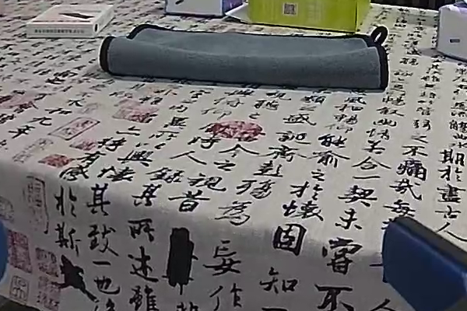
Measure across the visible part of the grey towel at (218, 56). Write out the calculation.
True span ≈ 29.2 cm
Edge pixels: (100, 56), (387, 58)
Span in pixels = √((387 − 100)² + (58 − 56)²) = 287 px
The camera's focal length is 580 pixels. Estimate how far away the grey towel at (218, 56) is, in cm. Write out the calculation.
Distance = focal length × true span ÷ span in pixels = 580 × 29.2 ÷ 287 = 59.0 cm
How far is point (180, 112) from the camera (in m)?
0.509
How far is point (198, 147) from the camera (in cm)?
43.9
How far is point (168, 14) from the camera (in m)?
0.926
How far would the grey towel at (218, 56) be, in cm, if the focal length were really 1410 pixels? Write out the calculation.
Distance = focal length × true span ÷ span in pixels = 1410 × 29.2 ÷ 287 = 143.5 cm
